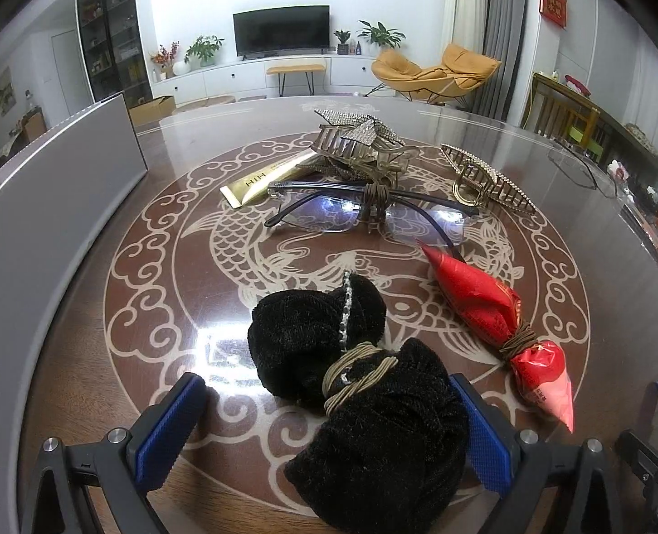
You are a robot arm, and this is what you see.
Question: How far does the camera sit from the surface at <561, 302> in mm? No need to be exact.
Answer: Approx. 144mm

Question: Of the surface at <137, 168> and the surface at <292, 496>, which lies nearer to the camera?
Answer: The surface at <292, 496>

Question: Can you see whether the surface at <489, 104> or the surface at <92, 356> is farther from the camera?
Answer: The surface at <489, 104>

Question: please estimate depth for the surface at <405, 371>
(in mm) No need to be exact.
Answer: Approx. 85mm

